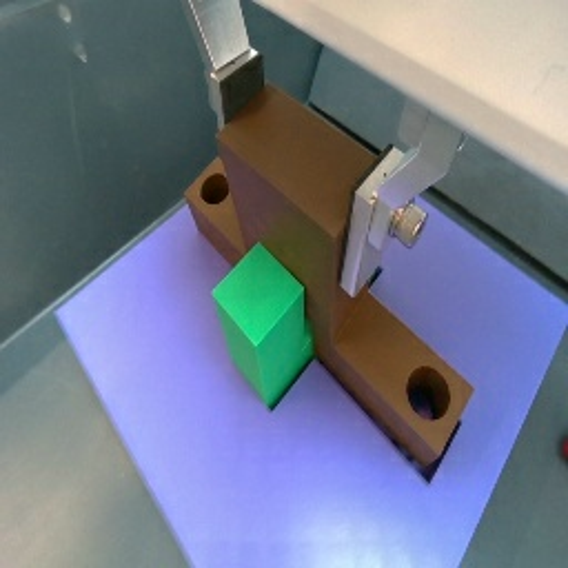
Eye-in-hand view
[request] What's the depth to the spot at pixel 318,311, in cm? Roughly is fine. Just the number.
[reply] 16
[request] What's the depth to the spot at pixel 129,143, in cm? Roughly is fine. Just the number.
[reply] 29
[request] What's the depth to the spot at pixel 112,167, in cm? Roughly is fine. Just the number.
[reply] 28
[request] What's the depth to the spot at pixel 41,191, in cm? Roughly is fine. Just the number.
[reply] 25
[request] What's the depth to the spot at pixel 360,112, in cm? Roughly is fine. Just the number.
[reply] 37
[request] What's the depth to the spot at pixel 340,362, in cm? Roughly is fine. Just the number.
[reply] 18
